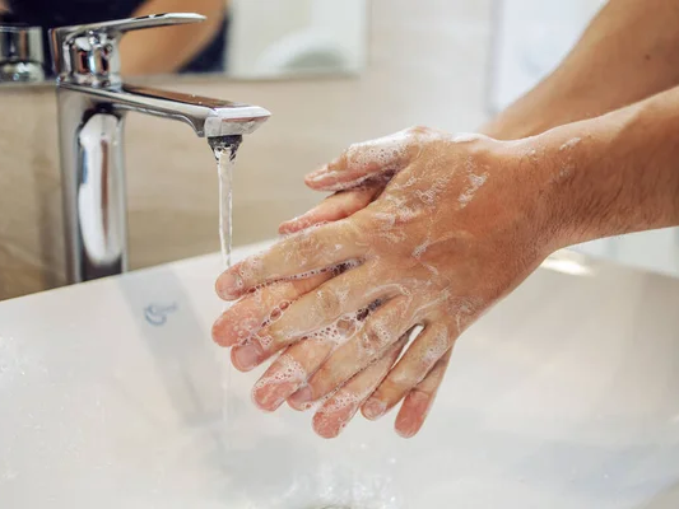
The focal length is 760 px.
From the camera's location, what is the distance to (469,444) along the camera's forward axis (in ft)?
2.16

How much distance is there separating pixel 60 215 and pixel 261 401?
310mm

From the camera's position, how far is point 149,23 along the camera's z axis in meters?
0.54

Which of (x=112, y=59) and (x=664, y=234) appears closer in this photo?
(x=112, y=59)

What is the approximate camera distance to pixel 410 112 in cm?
98

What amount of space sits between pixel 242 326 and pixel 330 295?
63mm

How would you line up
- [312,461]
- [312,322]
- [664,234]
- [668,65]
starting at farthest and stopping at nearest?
[664,234] → [668,65] → [312,461] → [312,322]

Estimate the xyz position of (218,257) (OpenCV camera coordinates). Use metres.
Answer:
(-0.11, 0.00, 0.69)

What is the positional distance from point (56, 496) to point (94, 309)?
0.47ft

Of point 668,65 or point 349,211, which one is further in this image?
point 668,65

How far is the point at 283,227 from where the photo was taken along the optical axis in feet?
1.89

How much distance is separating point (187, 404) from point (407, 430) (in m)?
0.19

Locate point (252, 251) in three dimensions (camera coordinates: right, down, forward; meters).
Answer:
(-0.08, 0.00, 0.73)

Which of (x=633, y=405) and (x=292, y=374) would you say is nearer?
(x=292, y=374)

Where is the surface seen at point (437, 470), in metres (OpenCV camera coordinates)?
(0.08, 0.18, 0.64)

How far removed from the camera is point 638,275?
0.70 m

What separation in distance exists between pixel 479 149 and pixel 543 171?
0.15 ft

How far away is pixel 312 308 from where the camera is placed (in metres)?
0.52

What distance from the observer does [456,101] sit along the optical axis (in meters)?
1.03

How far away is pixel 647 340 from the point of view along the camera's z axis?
0.67m

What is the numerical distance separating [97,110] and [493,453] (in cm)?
43

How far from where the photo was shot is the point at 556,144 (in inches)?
20.5

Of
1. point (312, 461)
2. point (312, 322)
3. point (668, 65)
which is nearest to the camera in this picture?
point (312, 322)
